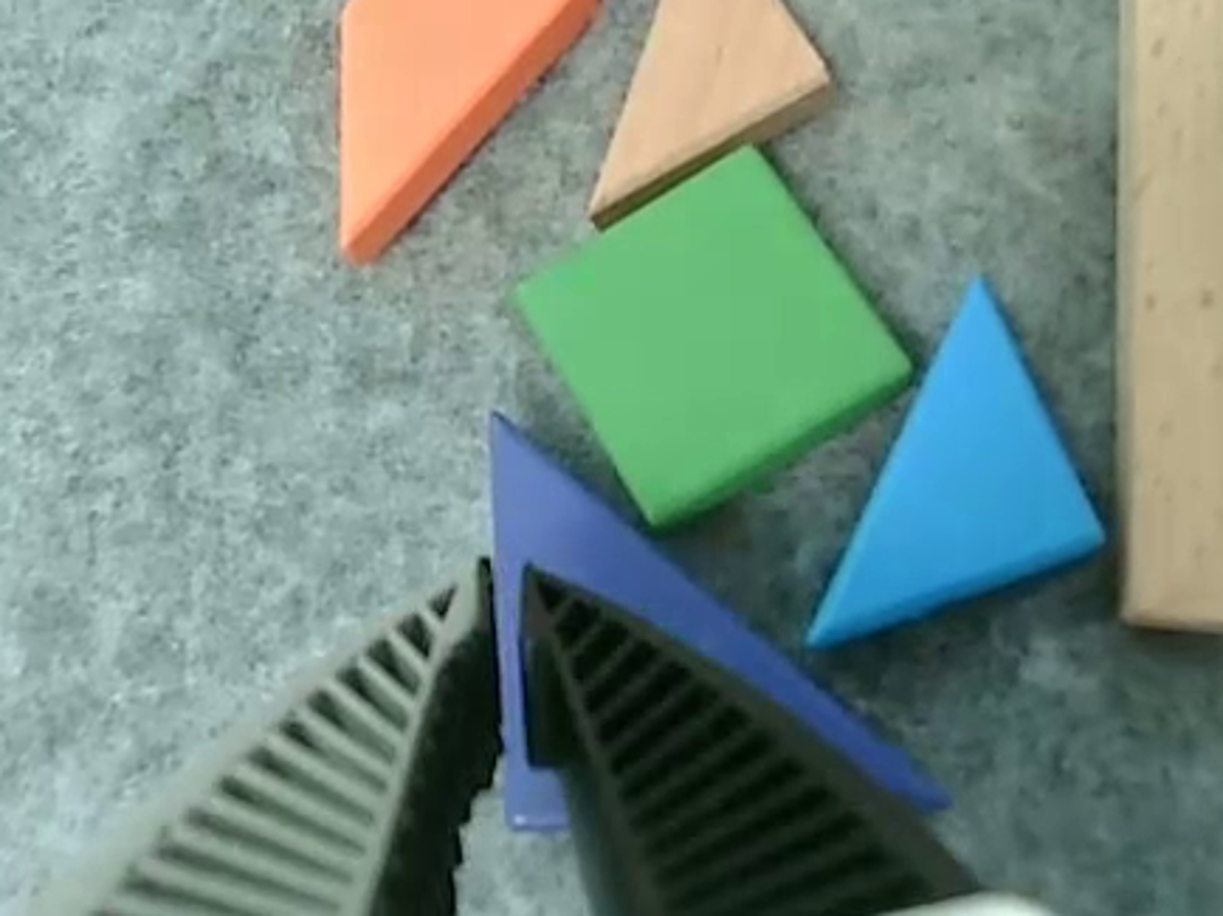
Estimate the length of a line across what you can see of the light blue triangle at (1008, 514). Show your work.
True span ≈ 2.2 cm
Edge pixels: (889, 459), (1089, 552)
Span in the image = √((1089 − 889)² + (552 − 459)²) = 221 px
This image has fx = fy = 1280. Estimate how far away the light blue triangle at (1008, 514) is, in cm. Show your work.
Depth = focal length × true span / span in the image = 1280 × 2.2 / 221 = 12.7 cm
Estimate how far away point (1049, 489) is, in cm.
13.6
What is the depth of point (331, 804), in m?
0.094
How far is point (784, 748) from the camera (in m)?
0.093
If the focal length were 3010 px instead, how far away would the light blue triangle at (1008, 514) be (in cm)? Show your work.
Depth = focal length × true span / span in the image = 3010 × 2.2 / 221 = 30.0 cm
